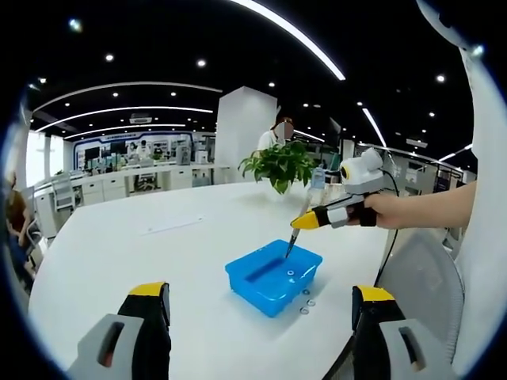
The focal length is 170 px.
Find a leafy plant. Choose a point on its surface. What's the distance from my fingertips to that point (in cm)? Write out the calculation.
Where the fingertips would meet: pixel (267, 283), depth ≈ 11.6 cm
Leafy plant: pixel (286, 164), depth ≈ 74.5 cm
Ahead = object depth - fingertip depth = 74.5 - 11.6 = 62.9 cm
Right of the fingertips ≈ 10.3 cm
Down from the fingertips ≈ -24.7 cm
Straight-line distance = √(ahead² + right² + down²) = √(62.9² + 10.3² + (-24.7)²) = 68.4 cm
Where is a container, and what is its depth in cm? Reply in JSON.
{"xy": [268, 279], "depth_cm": 32.5}
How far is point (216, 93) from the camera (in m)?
3.477
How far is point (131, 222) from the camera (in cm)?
49.3
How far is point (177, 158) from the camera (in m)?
3.080
